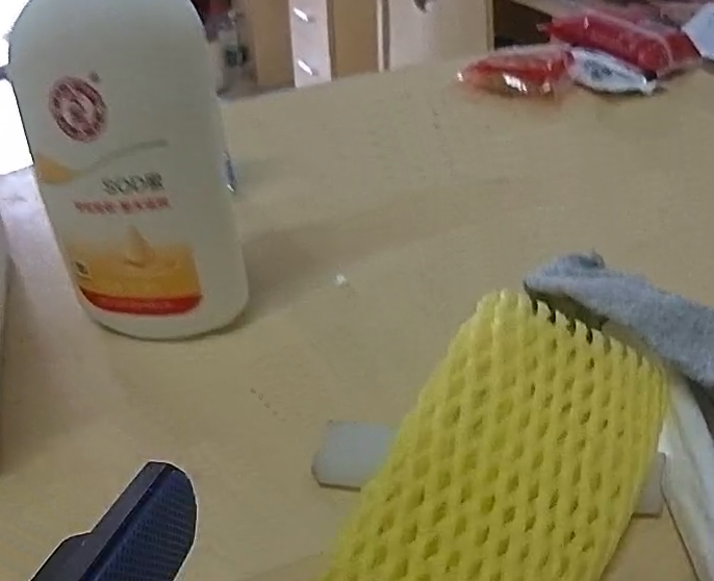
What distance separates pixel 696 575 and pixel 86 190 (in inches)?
9.22

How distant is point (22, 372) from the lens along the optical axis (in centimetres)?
24.7

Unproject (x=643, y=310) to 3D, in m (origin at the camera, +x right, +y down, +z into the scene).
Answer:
(0.091, 0.007, 0.190)

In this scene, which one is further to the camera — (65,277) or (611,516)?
(65,277)

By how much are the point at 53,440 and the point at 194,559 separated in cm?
7.9

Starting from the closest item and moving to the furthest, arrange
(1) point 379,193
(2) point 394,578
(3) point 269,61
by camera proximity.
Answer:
1. (2) point 394,578
2. (1) point 379,193
3. (3) point 269,61

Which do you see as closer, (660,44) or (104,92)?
(104,92)

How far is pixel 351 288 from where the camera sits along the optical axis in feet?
0.903

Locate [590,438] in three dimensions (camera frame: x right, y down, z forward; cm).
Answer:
(6.4, 4.2, 16.8)

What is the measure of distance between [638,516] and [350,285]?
15.2 centimetres

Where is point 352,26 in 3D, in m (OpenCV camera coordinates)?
(-0.028, -0.682, 1.572)

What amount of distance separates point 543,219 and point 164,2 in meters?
0.208

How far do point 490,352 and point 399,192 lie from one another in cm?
16.5

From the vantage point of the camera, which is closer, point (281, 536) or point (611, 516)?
point (611, 516)

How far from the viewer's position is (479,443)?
0.172 m

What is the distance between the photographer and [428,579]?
0.493 feet

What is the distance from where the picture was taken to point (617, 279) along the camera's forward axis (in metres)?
0.209

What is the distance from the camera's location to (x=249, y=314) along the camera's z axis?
266 mm

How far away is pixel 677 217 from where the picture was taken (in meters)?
0.304

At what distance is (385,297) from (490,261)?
0.172ft

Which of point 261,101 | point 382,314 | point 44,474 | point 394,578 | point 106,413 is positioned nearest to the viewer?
point 394,578

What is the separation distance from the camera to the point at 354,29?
157.5 cm

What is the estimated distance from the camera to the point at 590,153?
36.5 centimetres
